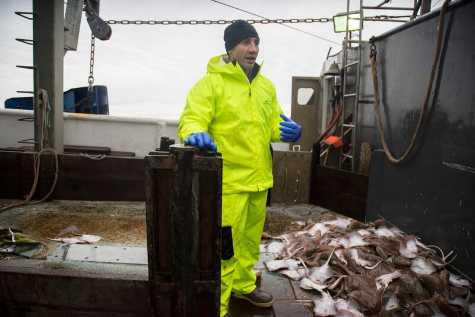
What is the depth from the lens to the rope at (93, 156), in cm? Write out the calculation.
Edge pixels: (79, 155), (105, 156)
Real size across the line of sight ≈ 37.2 cm
Apparent size = √((105 − 79)² + (156 − 155)²) = 26 px
Focal length ≈ 320 px
Distance from the camera = focal length × real size ÷ apparent size = 320 × 37.2 ÷ 26 = 457.8 cm
